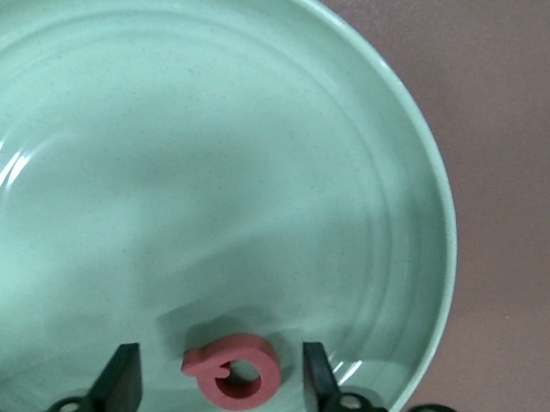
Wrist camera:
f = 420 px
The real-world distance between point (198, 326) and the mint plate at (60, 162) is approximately 3.1 in.
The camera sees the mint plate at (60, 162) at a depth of 5.5 in.
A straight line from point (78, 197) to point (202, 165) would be 1.8 in long.
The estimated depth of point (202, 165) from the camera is 5.6 in.
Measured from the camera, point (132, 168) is 5.6 in away.
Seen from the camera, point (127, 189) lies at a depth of 5.7 in.
